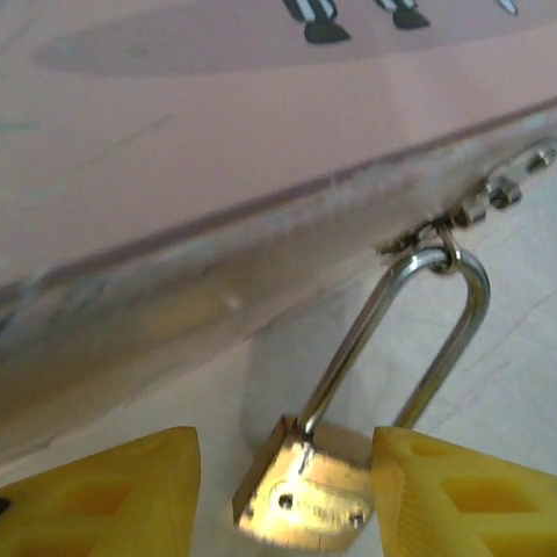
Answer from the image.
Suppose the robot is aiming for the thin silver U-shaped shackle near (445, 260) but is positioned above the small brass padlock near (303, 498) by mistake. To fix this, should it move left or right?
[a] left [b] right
[b] right
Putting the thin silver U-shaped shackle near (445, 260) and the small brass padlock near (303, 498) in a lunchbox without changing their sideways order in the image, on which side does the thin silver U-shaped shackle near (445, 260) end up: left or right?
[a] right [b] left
[a] right
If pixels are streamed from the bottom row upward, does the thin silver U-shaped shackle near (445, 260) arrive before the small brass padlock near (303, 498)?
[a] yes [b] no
[b] no
